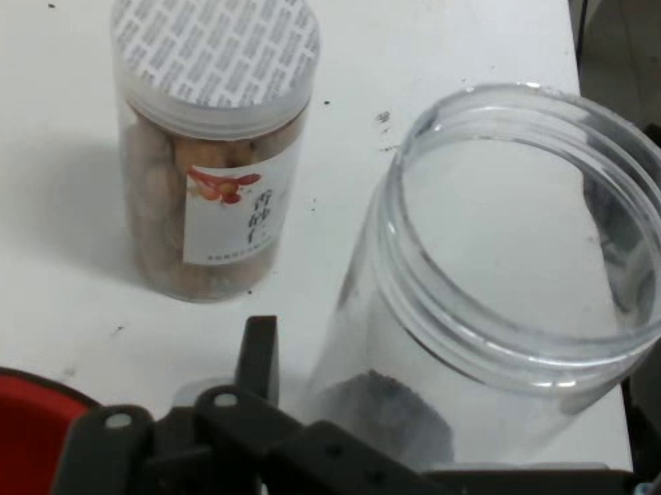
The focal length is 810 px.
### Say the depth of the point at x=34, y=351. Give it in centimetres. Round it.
Around 31 centimetres.

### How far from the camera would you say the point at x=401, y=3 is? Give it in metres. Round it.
The depth is 0.45 metres.

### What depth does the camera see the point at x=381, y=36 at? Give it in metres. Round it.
The depth is 0.44 metres.

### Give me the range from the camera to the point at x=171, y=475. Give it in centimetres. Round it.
It's 13 centimetres away.

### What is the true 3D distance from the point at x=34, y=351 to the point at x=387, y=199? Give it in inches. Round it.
Around 8 inches.

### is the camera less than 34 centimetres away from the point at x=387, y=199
Yes.

